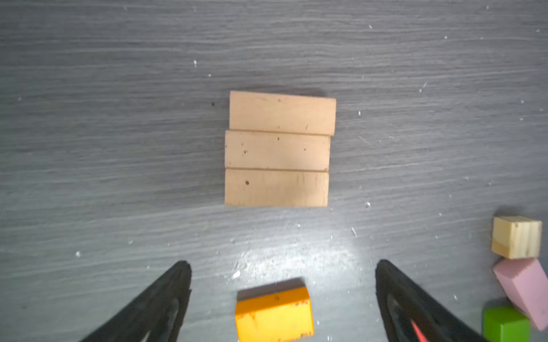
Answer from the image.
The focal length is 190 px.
In this photo, of the tan plank near x=254, y=150 and the tan wood block near x=507, y=228, the more distant one is the tan wood block.
Along the camera's viewing axis, the plain tan wooden block near x=259, y=112 is 5.2 in out.
The estimated depth of the yellow block near x=273, y=317 from the camera is 5.6 in.
For the tan plank near x=254, y=150, the width is 0.9 in.
The length of the tan plank near x=254, y=150 is about 2.9 in.
